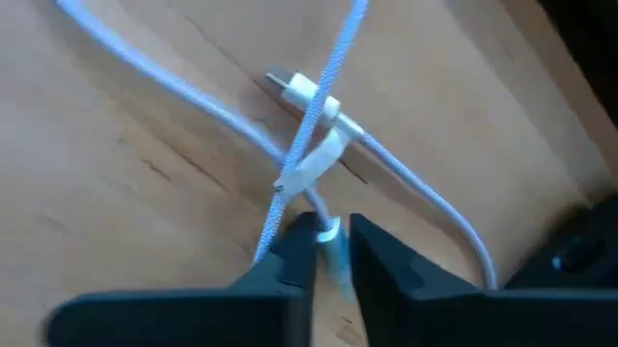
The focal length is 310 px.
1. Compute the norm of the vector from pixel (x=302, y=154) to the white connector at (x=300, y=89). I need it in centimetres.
1.9 cm.
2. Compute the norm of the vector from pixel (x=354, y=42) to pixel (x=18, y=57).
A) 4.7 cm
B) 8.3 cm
B)
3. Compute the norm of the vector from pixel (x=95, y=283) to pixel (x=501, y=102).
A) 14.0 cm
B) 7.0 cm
A)
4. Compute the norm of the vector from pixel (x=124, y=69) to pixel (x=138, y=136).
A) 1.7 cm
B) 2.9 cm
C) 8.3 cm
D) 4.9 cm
A)
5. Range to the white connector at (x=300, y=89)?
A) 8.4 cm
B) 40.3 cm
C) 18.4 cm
A)
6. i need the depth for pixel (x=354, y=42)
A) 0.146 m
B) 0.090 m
B)
